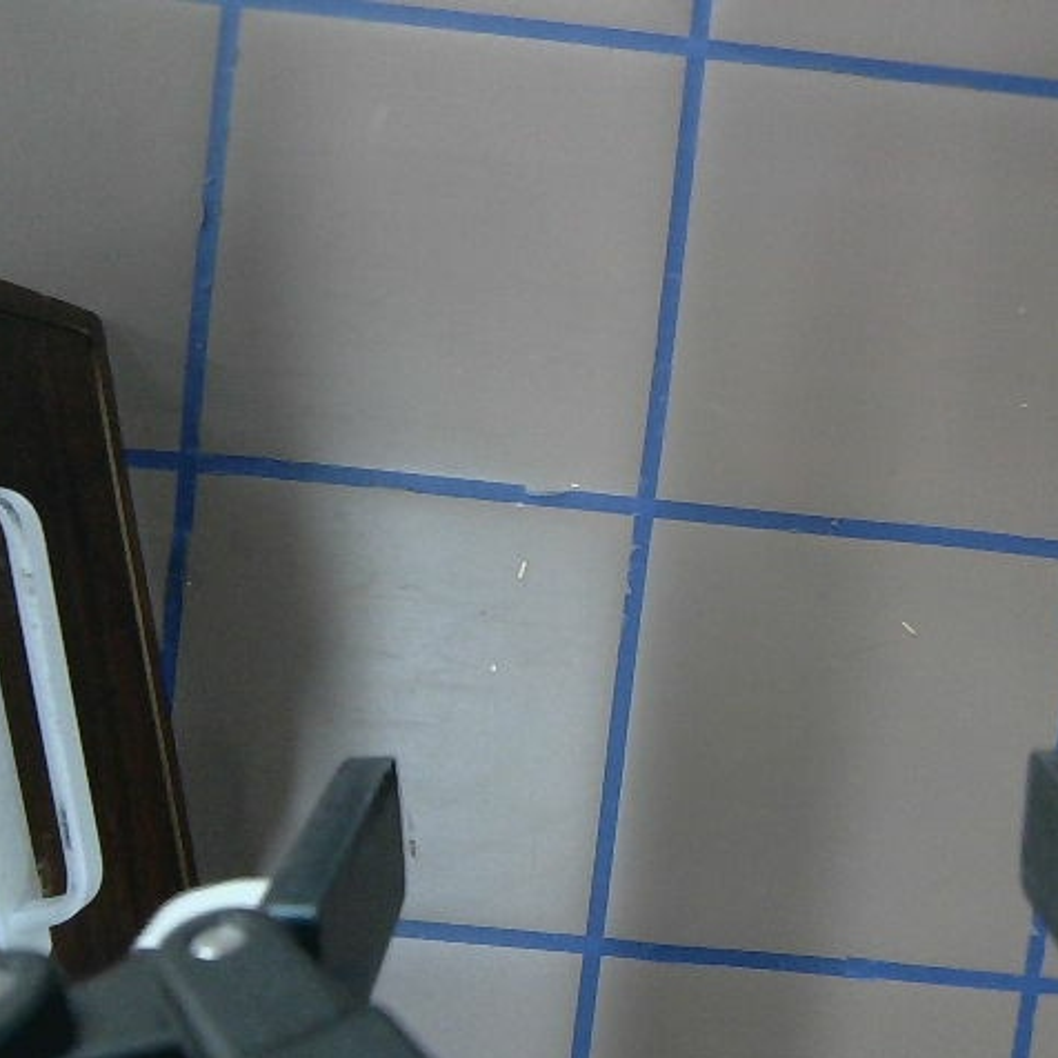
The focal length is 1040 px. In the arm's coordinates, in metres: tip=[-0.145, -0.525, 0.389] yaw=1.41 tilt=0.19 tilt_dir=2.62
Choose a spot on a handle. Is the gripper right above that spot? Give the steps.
Handle: at (23, 916)
Where the gripper would land: (629, 579)
Gap right in the image ≈ -0.226 m
Gap up in the image ≈ -0.106 m
Image right, in the arm's axes = (cos(yaw), sin(yaw)) = (cos(1.41), sin(1.41)) = (0.160, 0.987)
Image up, in the arm's axes = (-sin(yaw), cos(yaw)) = (-0.987, 0.160)
Move = gap right × image right + gap up × image up = -0.226 × (0.160, 0.987) + (-0.106) × (-0.987, 0.160) = (0.068, -0.240) m
New position = tip + move = (-0.145, -0.525) + (0.068, -0.240) = (-0.077, -0.765) m
Distance to move = √(0.068² + (-0.240)²) = 0.249 m
Lined up (within 0.02 m)? 0.249 ≥ 0.02, so no
